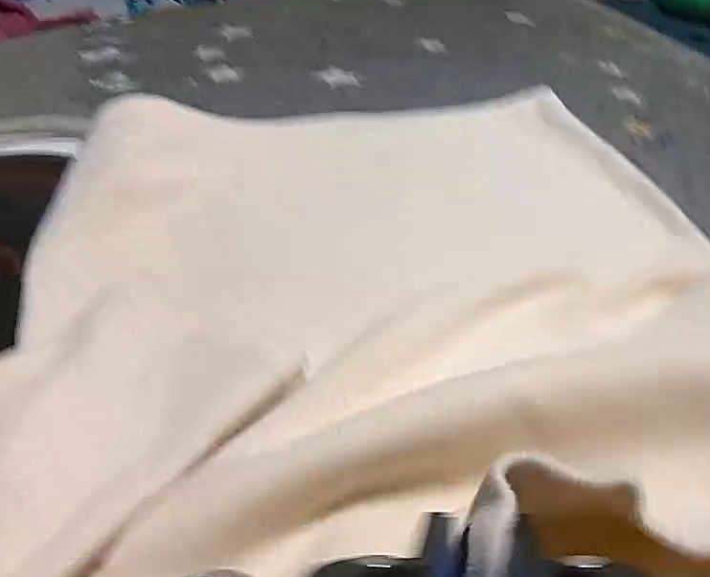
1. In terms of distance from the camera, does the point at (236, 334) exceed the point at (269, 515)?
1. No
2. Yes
2.
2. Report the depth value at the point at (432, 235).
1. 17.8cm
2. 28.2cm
2.
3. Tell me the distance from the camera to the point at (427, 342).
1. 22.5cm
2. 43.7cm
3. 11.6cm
1.
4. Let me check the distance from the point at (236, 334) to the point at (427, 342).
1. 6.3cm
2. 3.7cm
1.
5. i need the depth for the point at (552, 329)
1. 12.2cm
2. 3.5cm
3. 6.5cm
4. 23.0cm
4.
